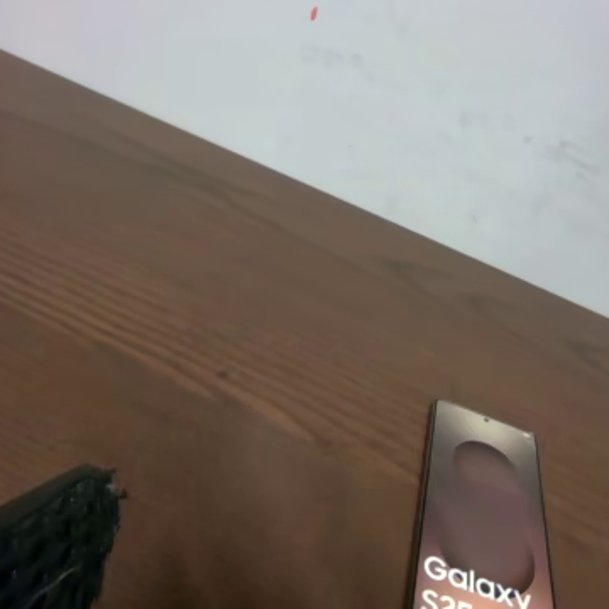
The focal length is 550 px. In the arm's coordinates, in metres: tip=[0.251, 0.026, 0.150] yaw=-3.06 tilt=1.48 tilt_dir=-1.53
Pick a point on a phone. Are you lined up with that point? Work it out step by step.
Phone: at (479, 569)
Where the gripper would land if lowered straight down: below the image
Offset right in the image ≈ 0.114 m
Offset up in the image ≈ 0.105 m
Image right, in the arm's axes = (cos(yaw), sin(yaw)) = (cos(-3.06), sin(-3.06)) = (-0.997, -0.082)
Image up, in the arm's axes = (-sin(yaw), cos(yaw)) = (0.082, -0.997)
Move = offset right × image right + offset up × image up = 0.114 × (-0.997, -0.082) + 0.105 × (0.082, -0.997) = (-0.105, -0.114) m
New position = tip + move = (0.251, 0.026) + (-0.105, -0.114) = (0.146, -0.088) m
Length of the move = √((-0.105)² + (-0.114)²) = 0.155 m
Lined up (within 0.02 m)? 0.155 ≥ 0.02, so no
